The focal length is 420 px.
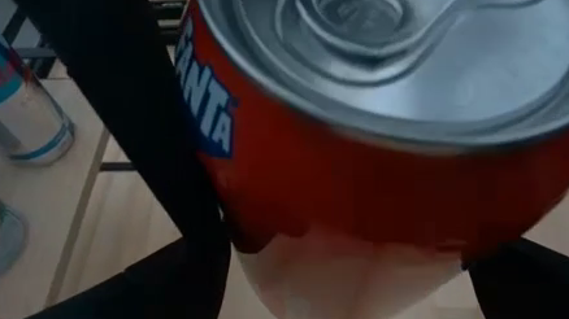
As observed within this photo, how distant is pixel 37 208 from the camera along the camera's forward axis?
306 millimetres

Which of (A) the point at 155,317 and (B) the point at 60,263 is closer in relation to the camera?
(A) the point at 155,317

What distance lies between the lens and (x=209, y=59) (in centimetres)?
6.2

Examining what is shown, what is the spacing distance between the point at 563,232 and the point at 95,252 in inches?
18.88

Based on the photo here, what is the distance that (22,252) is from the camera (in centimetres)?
28.8

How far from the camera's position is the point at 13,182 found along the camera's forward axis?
320 mm

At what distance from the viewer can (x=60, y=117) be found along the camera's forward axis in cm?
32.3

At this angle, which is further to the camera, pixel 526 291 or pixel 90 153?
pixel 90 153

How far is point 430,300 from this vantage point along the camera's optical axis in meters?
0.383

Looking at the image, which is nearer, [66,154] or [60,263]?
[60,263]

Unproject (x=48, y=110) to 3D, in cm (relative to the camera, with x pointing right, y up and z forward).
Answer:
(-16.7, 3.4, 30.9)

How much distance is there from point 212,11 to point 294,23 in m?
0.012

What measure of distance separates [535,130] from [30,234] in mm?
323

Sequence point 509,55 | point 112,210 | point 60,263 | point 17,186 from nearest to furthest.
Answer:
point 509,55 < point 60,263 < point 17,186 < point 112,210

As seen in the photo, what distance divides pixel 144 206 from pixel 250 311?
167 mm

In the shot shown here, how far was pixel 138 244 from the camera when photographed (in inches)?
17.47

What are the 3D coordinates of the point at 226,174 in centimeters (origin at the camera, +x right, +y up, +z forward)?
(-0.9, -0.2, 6.6)

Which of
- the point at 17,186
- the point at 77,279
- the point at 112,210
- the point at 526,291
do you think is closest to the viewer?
the point at 526,291

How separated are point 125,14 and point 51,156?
0.300 m

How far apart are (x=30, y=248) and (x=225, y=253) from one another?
248 mm

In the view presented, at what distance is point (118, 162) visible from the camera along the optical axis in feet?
1.646

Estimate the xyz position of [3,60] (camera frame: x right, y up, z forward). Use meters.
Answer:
(-0.170, 0.060, 0.266)

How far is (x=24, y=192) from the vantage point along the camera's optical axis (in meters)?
0.314
